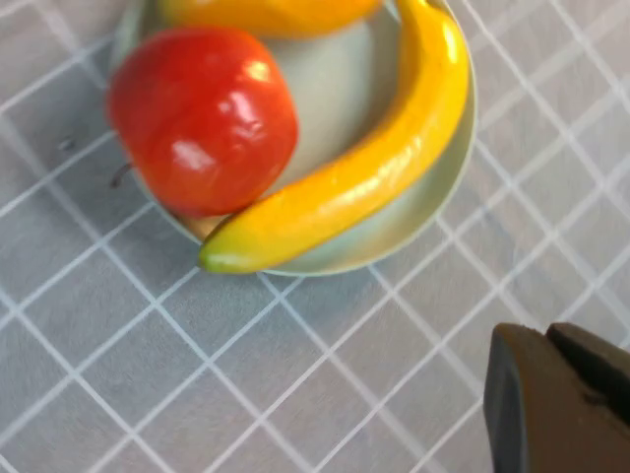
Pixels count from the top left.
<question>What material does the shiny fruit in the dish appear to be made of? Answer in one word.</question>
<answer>Plastic</answer>
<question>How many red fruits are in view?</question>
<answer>Just one</answer>
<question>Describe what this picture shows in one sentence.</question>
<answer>A round, pale dish holding a red apple-like fruit and yellow fruit sits on a grey surface with a grid of light lines, with a dark object at the lower right edge.</answer>
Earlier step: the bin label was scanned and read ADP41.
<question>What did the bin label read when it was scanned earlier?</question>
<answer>ADP41</answer>
<question>The spot @ (364, 168): how much farther than the apple @ (202, 118)?</question>
<answer>1.5 inches.</answer>
